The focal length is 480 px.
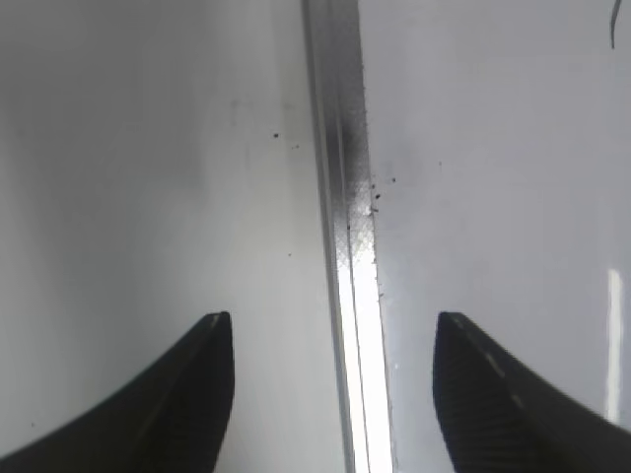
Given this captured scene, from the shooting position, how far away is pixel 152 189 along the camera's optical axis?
20.0cm

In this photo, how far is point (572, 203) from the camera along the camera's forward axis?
0.714ft

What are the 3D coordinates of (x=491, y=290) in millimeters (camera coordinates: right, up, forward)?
(80, -32, 221)

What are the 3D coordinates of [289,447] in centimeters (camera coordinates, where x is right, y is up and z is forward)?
(-1.2, -10.6, 22.8)

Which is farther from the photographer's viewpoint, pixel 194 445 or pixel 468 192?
pixel 468 192

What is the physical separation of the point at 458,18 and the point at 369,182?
0.075m

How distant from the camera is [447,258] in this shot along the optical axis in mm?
216

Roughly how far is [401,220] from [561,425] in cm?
14.1

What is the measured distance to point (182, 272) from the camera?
0.207 metres

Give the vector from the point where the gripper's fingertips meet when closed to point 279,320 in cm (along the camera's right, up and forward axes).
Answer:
(-1.9, -0.9, 9.6)

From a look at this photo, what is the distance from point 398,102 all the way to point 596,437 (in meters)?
0.154

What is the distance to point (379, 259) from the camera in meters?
0.213

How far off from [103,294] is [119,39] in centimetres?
10.3

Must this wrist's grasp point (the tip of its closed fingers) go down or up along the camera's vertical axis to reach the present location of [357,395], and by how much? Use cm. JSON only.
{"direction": "down", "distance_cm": 4.5}

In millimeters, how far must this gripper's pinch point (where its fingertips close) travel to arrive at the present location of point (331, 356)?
105

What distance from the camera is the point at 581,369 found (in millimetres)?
233

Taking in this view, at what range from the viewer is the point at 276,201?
8.14 inches

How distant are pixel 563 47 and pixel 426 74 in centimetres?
6.0

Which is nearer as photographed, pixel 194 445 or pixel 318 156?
pixel 194 445

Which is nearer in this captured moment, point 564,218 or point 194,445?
point 194,445

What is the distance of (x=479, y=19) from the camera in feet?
0.654

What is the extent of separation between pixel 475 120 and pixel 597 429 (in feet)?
0.508

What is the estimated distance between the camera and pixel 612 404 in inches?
9.39

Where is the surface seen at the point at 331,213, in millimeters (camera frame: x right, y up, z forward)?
(7, 3, 208)

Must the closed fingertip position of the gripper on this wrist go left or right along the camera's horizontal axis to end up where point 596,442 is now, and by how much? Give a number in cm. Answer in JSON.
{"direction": "right", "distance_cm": 3.7}
